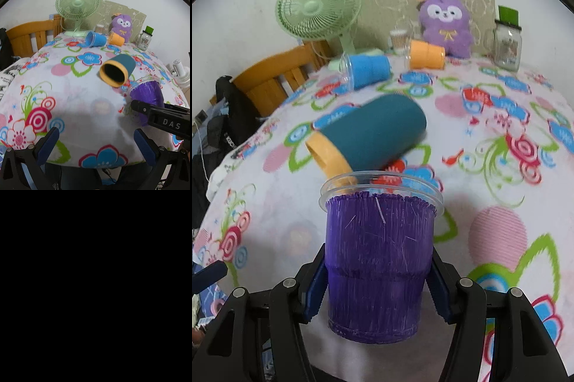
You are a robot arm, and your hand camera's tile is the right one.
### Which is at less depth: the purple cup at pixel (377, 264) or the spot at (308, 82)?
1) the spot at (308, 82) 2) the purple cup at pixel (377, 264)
2

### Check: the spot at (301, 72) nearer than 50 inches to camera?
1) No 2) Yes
2

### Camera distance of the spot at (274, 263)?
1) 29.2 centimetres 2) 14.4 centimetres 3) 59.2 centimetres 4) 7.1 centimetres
2

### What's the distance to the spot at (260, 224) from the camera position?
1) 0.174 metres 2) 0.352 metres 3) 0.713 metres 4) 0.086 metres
1

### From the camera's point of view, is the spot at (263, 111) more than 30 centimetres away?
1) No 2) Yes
2

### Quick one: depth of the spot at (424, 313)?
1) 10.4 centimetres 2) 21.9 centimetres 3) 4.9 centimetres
1

